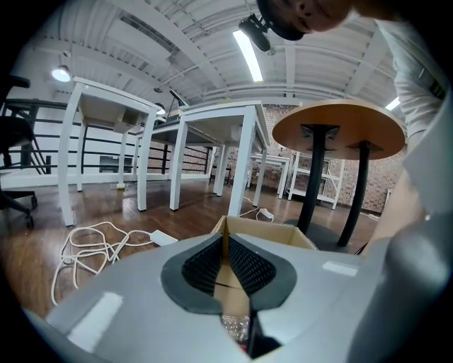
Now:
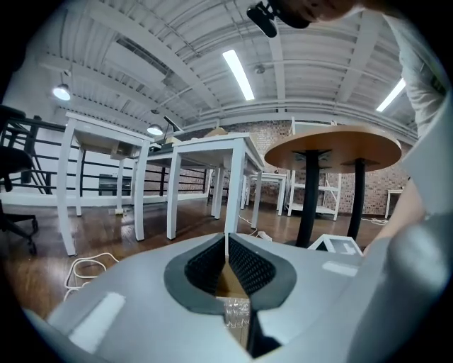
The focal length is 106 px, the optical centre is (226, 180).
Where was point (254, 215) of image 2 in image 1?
[256, 196]
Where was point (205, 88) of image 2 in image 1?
[212, 67]
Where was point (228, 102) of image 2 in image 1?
[234, 82]
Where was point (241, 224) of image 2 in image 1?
[244, 202]
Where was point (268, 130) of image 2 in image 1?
[274, 113]
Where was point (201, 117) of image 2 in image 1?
[205, 97]
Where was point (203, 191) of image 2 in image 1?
[205, 172]
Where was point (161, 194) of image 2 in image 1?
[163, 172]
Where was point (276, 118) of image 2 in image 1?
[283, 102]
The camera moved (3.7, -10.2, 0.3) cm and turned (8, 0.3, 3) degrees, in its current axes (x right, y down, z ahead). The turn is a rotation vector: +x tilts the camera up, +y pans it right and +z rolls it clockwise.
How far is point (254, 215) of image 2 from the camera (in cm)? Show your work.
Same point in image 1: (256, 196)
Lens distortion: small
Corrected for the turn = (256, 196) rotated by (-8, -0.3, -3) degrees = (258, 210)
Parallax in y = 210 - 215 = -5 px, too small to triangulate
Depth ~ 119.8 cm
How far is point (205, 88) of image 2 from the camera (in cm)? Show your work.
Same point in image 1: (212, 67)
Lens distortion: too large to triangulate
Depth ~ 231.1 cm
